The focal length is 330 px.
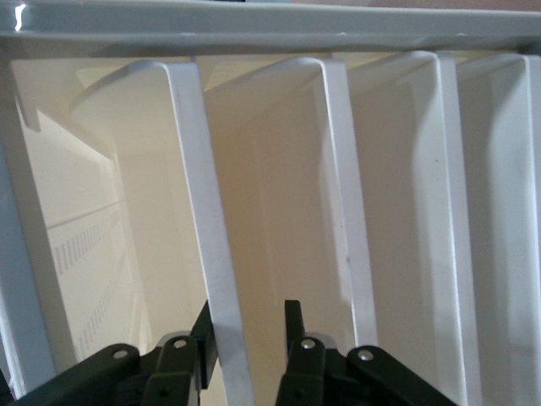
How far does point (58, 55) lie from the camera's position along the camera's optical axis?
115mm

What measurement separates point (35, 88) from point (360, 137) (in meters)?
0.192

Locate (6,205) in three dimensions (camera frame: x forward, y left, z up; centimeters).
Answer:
(10.4, 8.5, 0.0)

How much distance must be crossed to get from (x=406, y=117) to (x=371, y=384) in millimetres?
154

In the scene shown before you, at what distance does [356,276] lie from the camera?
0.158m

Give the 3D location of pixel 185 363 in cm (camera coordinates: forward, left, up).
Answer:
(10.7, 2.9, -5.2)

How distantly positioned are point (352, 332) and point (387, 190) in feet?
0.335

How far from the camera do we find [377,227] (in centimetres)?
23.7

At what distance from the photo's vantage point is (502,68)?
19.9cm

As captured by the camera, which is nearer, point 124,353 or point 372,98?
point 124,353

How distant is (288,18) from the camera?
0.130 meters

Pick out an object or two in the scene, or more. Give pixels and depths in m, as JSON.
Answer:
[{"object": "drawer", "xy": [206, 279], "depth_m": 0.129}]

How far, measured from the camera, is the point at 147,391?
0.088 metres

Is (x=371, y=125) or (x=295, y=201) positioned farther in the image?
(x=371, y=125)

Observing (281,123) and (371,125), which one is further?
(371,125)

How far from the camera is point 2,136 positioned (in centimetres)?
10.5

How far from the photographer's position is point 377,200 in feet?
0.764

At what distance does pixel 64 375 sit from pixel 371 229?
20.1 centimetres
